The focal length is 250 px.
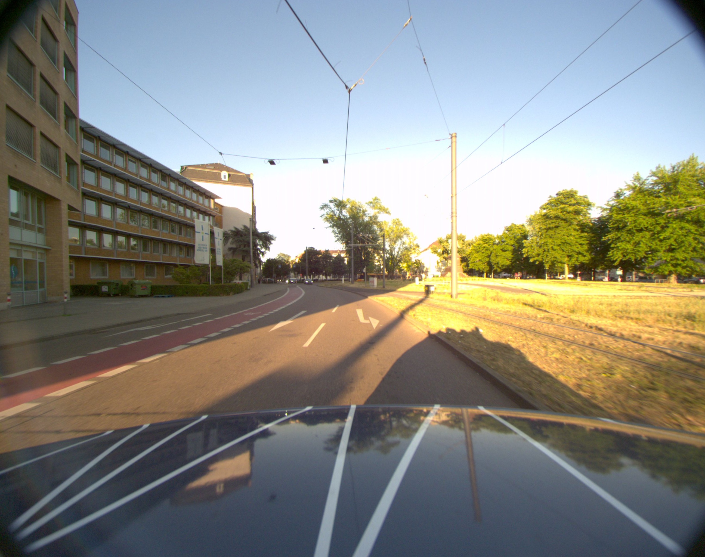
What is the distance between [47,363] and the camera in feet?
18.5

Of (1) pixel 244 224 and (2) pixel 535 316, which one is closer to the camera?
(2) pixel 535 316

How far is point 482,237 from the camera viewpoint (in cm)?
7682

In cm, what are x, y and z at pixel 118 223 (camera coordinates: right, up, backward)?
(-2573, 632, -2714)

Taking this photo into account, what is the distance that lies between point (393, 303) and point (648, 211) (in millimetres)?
41032

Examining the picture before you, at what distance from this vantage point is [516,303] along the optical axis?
1398 centimetres

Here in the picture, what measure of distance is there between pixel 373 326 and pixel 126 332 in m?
8.90

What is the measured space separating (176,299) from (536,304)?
81.8 ft

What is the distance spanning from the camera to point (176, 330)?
29.7 feet

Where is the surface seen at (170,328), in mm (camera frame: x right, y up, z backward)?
(-6947, -1805, -9387)

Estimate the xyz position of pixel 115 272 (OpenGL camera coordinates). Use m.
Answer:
(-25.88, 0.90, -26.86)

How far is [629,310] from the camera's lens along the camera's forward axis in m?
10.2

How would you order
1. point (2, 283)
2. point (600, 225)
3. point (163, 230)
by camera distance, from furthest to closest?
point (600, 225), point (163, 230), point (2, 283)

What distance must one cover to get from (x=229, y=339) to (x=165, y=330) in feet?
12.3

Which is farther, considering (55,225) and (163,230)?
(163,230)

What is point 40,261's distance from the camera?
15475 mm

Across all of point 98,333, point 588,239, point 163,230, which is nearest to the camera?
point 98,333

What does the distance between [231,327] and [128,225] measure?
2952 centimetres

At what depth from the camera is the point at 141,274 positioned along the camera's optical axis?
29.9m

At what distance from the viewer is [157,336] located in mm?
8076

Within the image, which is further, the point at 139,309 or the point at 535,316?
the point at 139,309

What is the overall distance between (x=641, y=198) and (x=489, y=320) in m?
42.5

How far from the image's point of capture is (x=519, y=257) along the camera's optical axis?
208 feet
